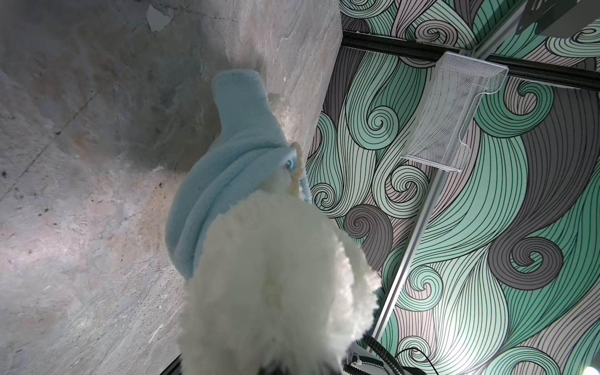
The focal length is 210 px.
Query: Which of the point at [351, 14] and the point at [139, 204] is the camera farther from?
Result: the point at [351, 14]
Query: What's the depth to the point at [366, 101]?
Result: 0.714 metres
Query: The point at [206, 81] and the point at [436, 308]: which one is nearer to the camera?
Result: the point at [206, 81]
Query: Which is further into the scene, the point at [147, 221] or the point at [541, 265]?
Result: the point at [541, 265]
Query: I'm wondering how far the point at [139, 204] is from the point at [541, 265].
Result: 0.976 metres
